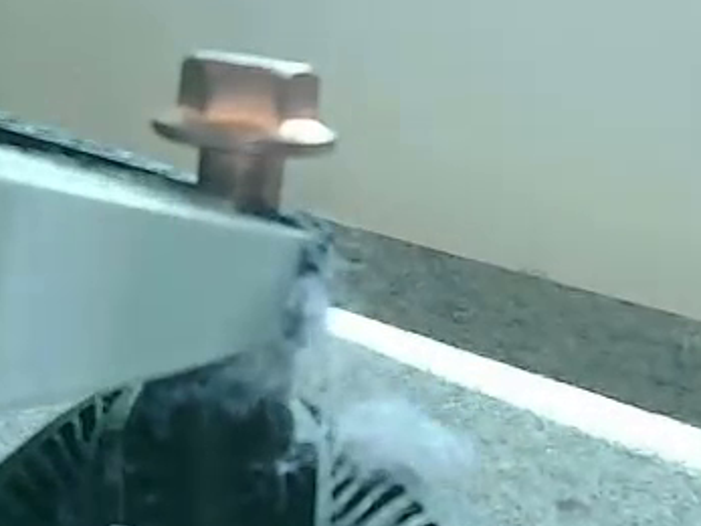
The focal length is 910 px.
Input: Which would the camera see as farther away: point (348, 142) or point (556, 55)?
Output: Point (348, 142)
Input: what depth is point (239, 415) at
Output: 112 mm
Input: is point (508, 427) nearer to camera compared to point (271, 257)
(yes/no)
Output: No
